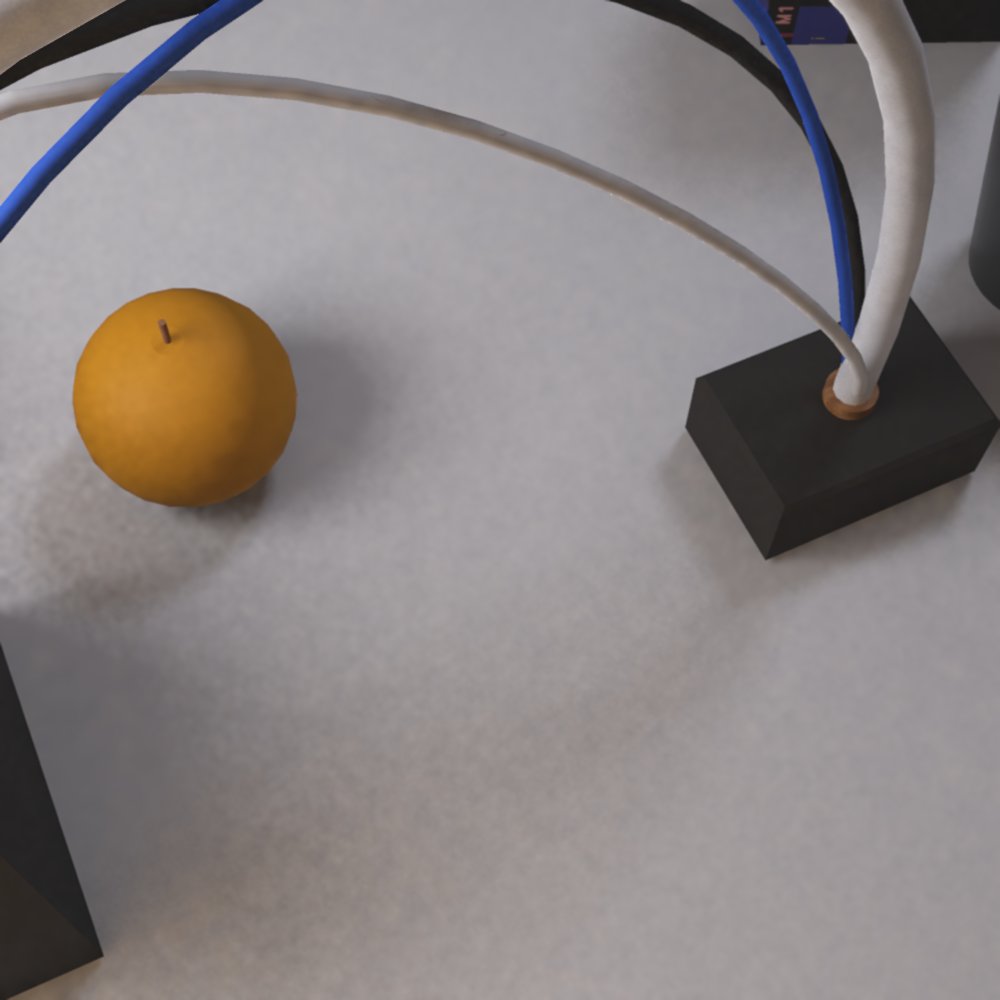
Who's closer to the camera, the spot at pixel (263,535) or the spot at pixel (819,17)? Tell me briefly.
Looks like the spot at pixel (263,535).
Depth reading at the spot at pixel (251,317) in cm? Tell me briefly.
50.1 cm, roughly.
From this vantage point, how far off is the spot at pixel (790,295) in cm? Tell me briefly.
The depth is 42.1 cm.
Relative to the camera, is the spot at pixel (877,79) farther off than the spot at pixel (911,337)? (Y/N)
N
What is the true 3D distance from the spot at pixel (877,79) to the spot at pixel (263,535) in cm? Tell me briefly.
Best guess: 26.1 cm.
